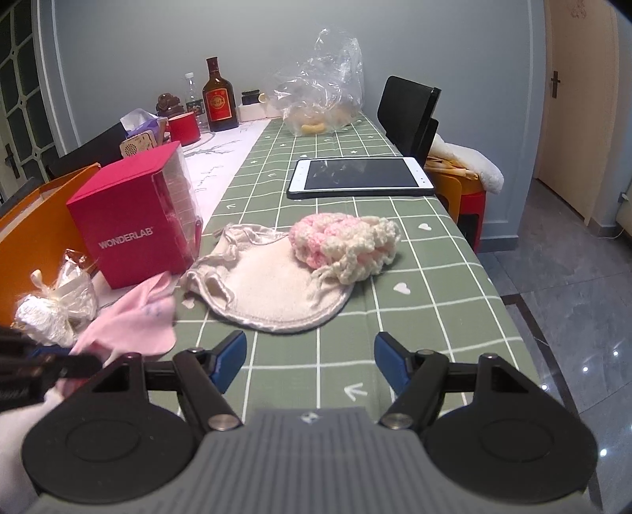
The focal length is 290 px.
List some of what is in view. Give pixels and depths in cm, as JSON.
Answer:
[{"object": "crumpled pink cloth", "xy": [134, 320], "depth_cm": 20.3}, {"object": "round cream cloth", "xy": [273, 288], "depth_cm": 26.2}, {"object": "green checked tabletop", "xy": [415, 300], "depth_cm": 24.0}]

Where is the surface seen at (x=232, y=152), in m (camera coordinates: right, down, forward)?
(-0.183, -0.260, 0.624)

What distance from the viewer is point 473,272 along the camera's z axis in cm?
25.6

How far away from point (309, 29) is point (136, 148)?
702mm

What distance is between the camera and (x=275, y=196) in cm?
41.7

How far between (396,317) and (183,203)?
245 mm

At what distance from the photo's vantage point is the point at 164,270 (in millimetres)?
293

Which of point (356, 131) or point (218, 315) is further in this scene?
point (356, 131)

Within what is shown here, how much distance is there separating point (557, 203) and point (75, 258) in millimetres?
2758

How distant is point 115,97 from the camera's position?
86.9 cm

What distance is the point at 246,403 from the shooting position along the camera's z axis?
0.604 ft

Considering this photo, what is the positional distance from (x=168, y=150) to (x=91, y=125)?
3.807 feet

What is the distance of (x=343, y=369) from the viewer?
19.9 cm

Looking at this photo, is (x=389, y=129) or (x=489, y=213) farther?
(x=489, y=213)

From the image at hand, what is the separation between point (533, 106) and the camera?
2.956ft

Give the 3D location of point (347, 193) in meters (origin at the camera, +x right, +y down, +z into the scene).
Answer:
(0.047, -0.099, 0.395)

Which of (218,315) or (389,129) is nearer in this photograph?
(218,315)

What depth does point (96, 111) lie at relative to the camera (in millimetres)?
893
